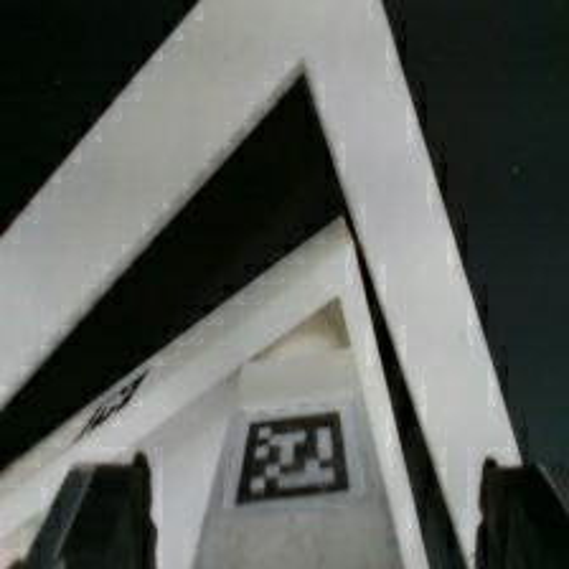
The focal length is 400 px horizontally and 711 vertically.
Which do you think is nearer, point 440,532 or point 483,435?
point 483,435

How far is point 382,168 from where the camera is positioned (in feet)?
0.341

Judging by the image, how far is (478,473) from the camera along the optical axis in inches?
4.40

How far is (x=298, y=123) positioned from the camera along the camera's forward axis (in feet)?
0.426

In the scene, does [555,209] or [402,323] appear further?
[555,209]

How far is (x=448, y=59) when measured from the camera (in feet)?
0.416

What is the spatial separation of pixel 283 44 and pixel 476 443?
8.0cm

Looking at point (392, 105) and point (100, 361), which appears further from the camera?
point (100, 361)

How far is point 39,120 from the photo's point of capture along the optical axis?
0.440ft

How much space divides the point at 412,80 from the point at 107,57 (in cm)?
9.8

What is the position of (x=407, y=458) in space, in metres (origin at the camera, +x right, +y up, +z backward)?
(0.041, -0.035, -0.138)

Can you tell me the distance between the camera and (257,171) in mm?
132

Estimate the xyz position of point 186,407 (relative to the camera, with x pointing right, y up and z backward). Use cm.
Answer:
(-3.6, -2.5, -14.2)

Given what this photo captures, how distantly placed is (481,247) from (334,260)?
0.056m

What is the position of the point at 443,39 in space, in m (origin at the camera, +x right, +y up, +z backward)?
(0.048, 0.042, -0.126)

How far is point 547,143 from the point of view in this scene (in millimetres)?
128

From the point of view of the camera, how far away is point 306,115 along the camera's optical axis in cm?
12.9

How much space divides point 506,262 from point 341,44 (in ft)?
0.241

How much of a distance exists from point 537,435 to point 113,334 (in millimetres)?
148

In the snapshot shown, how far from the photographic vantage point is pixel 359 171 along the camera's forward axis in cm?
10.4

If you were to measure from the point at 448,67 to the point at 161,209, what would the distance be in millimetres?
91
